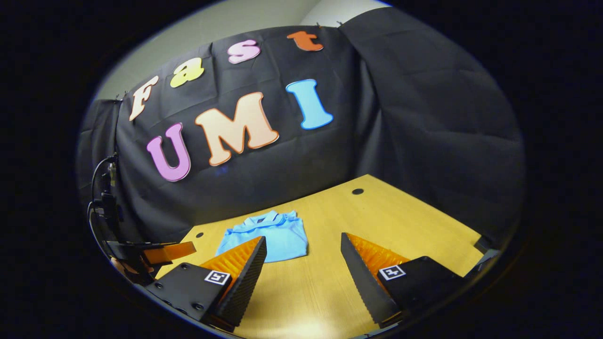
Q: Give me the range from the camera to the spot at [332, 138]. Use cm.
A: around 72.8 cm
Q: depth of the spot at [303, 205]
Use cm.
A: around 65.8 cm
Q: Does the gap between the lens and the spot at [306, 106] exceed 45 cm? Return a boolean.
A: true
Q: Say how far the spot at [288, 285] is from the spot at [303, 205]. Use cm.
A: around 41.2 cm
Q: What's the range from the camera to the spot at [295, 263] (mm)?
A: around 351 mm
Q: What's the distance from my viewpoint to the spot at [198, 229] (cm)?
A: around 64.6 cm
